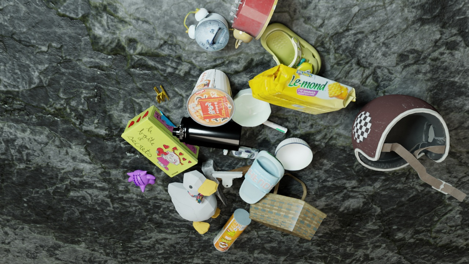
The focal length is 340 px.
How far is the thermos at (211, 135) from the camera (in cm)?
100.9
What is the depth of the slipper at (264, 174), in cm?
109.2
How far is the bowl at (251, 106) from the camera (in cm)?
95.9
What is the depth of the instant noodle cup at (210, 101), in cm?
90.1
